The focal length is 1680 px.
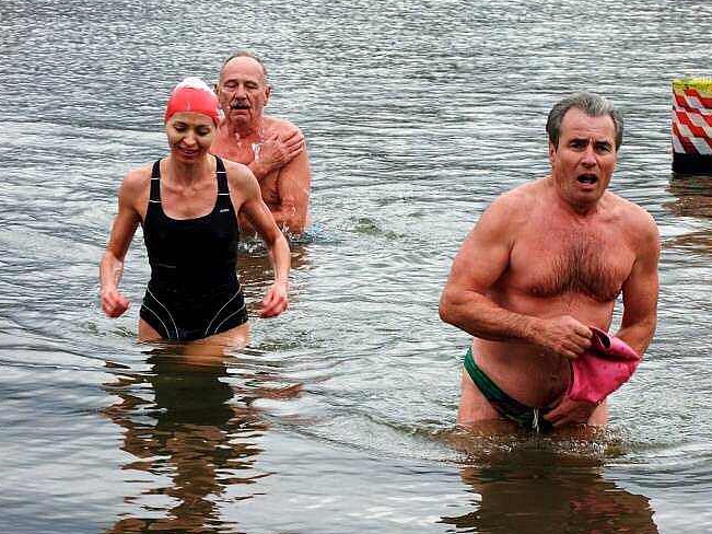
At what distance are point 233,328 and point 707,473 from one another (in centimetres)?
277

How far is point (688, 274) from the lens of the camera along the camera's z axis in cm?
1188

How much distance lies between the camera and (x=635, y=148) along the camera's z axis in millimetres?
17233

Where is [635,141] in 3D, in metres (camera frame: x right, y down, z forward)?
(2.95, -1.32, 17.57)

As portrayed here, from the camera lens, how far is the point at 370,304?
36.4 feet

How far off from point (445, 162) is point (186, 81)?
7920 millimetres

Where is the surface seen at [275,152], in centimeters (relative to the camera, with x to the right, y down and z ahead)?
(-58, -83, 1212)

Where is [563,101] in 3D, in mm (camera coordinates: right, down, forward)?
(861, -687, 6927)

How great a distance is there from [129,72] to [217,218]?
1424 centimetres

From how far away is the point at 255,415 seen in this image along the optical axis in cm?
836

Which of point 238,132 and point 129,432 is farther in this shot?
point 238,132

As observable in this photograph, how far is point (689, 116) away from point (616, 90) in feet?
16.1

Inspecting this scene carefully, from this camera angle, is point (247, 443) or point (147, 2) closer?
point (247, 443)

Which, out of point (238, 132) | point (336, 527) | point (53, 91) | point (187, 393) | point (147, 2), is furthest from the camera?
point (147, 2)

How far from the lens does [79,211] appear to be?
13859 millimetres

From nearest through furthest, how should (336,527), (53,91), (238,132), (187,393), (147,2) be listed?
(336,527), (187,393), (238,132), (53,91), (147,2)

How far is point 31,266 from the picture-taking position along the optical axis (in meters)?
12.0

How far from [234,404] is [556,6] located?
23468 mm

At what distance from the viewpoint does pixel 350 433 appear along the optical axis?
822 centimetres

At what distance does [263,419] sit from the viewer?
830cm

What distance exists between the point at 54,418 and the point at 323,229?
5248 mm

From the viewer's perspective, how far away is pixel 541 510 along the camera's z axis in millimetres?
6978

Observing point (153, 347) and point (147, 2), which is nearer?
point (153, 347)
